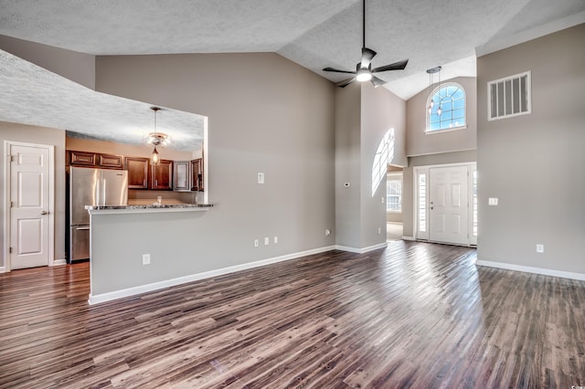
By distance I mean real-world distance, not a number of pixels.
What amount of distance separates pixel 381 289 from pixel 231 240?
2.40 m

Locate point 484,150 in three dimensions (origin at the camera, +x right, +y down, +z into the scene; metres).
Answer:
(3.53, -0.81, 4.81)

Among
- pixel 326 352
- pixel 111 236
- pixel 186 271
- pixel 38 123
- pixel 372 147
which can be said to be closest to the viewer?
pixel 326 352

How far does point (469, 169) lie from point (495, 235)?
2603 mm

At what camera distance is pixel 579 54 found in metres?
3.96

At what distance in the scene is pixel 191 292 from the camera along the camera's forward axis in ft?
11.2

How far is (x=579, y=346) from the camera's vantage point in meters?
2.17

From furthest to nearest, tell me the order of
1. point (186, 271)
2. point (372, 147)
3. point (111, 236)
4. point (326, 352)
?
point (372, 147), point (186, 271), point (111, 236), point (326, 352)

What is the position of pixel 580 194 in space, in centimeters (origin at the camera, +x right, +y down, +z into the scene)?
(432, -1, 392)

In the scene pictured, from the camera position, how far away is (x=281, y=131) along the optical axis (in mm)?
5086

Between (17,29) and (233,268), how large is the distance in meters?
3.67

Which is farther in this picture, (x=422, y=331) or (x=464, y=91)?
(x=464, y=91)

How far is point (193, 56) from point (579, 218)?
6270mm

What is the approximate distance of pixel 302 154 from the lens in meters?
5.48

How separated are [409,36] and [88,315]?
5816mm

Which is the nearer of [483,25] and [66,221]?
[483,25]

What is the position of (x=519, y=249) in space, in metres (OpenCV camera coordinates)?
(3.85, 0.94, 4.45)

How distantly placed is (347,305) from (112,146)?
5924 millimetres

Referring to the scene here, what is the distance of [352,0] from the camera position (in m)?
3.45

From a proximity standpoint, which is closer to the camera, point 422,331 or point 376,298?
point 422,331

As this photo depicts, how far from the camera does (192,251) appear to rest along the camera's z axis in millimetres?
3883

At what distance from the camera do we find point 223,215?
4223mm

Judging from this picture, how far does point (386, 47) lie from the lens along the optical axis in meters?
4.60
